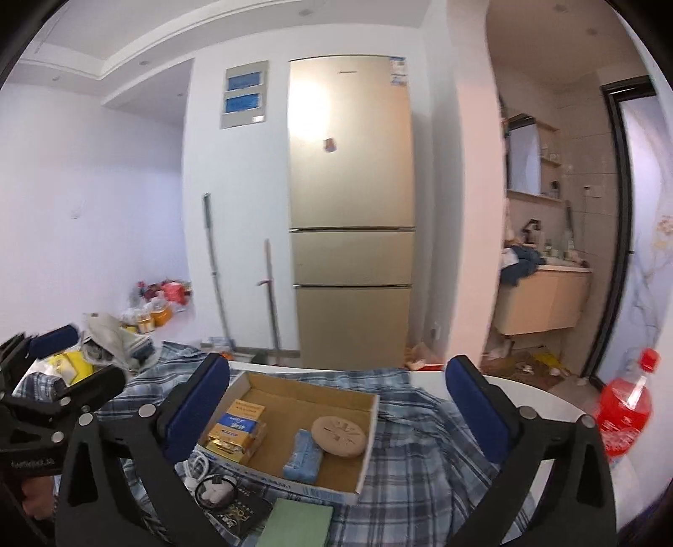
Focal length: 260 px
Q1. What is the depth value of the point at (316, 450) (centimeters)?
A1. Around 28 centimeters

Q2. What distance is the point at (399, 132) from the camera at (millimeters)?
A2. Around 918 millimeters

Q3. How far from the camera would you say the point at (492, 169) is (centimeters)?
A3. Around 98 centimeters

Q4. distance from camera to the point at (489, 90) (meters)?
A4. Around 0.85 meters

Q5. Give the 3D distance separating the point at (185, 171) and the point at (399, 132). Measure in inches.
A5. Around 57 inches

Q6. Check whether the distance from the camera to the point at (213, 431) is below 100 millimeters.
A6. No

